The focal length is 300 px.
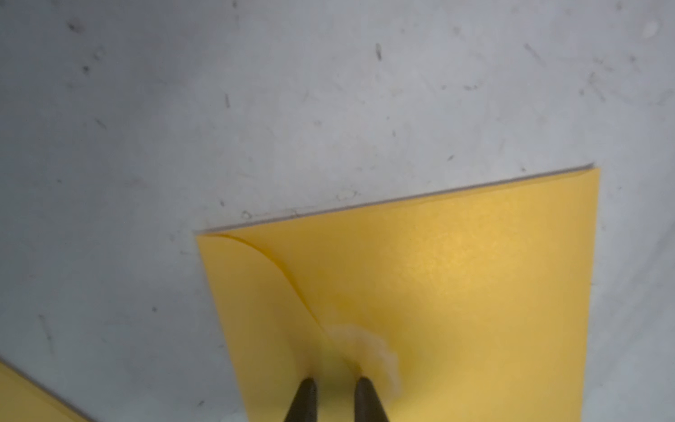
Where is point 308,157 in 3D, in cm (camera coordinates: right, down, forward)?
(-0.8, -1.3, 8.0)

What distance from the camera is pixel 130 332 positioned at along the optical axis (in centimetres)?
8.9

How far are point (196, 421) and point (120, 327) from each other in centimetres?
3.8

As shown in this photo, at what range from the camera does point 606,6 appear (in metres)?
0.07

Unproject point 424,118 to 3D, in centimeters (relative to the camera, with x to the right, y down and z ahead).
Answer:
(2.2, -2.2, 7.8)

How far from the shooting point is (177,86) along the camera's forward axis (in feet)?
0.25

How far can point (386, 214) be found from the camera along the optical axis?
83mm

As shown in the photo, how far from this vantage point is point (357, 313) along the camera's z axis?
89mm

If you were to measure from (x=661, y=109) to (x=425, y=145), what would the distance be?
62mm

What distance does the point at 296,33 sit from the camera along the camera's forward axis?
0.240 feet

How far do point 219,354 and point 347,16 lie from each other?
9.4 centimetres

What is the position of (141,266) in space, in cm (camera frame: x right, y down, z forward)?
(-5.5, 1.5, 8.5)

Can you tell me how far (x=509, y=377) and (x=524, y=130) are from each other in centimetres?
7.3

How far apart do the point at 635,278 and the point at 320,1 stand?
0.379 feet

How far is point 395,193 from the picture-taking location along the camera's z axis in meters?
0.08

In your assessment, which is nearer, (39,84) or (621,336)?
(39,84)

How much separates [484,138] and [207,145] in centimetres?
7.2

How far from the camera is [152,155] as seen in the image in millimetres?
78

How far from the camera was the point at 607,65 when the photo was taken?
0.253 feet
